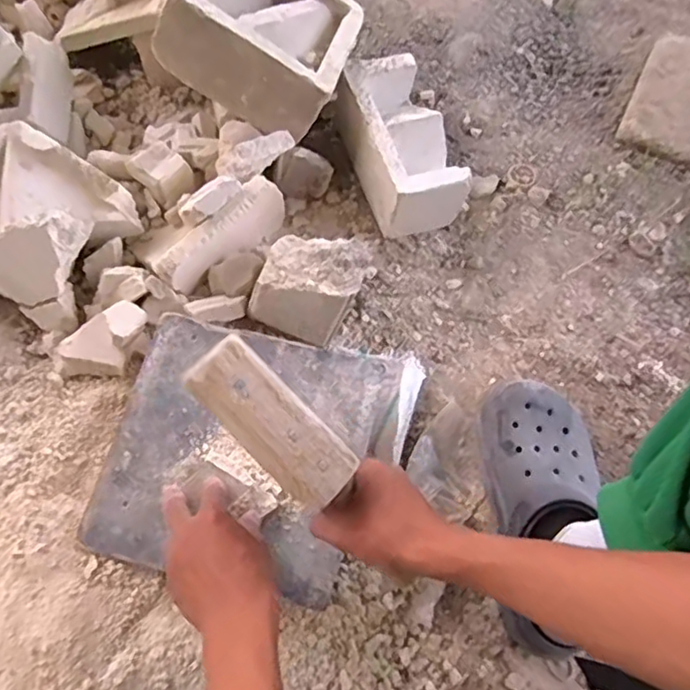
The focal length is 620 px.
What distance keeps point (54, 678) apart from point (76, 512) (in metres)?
0.138

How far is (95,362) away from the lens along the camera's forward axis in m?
0.657

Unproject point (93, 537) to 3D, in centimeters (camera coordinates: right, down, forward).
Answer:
(-23.1, 17.7, 56.9)

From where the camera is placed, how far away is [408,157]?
0.748m

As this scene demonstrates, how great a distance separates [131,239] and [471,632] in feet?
1.908

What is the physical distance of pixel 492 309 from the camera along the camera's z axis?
76.5 centimetres

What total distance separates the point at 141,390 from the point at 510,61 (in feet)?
2.302

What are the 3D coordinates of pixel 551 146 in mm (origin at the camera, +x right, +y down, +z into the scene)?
(279, -270, 841)

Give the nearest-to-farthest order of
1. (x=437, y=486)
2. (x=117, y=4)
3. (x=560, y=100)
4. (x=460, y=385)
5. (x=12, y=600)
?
(x=12, y=600), (x=437, y=486), (x=460, y=385), (x=117, y=4), (x=560, y=100)

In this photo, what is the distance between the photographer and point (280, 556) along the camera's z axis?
57.4 cm

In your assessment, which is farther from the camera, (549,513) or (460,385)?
(460,385)

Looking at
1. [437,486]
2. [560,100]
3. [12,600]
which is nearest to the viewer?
[12,600]

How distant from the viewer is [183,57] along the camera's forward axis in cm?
70.0

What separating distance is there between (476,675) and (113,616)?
1.144 ft

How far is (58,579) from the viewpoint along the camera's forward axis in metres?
0.552

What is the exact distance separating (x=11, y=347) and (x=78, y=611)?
0.314 meters

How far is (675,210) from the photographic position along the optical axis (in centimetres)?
80.7

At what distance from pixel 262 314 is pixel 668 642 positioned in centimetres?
49.0

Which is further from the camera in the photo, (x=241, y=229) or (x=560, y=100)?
(x=560, y=100)

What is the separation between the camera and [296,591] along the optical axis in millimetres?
565

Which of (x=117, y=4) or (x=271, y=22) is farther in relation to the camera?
(x=117, y=4)

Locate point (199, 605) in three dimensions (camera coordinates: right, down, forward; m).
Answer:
(-0.104, 0.188, 0.446)

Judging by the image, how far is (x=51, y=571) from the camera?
21.79 inches
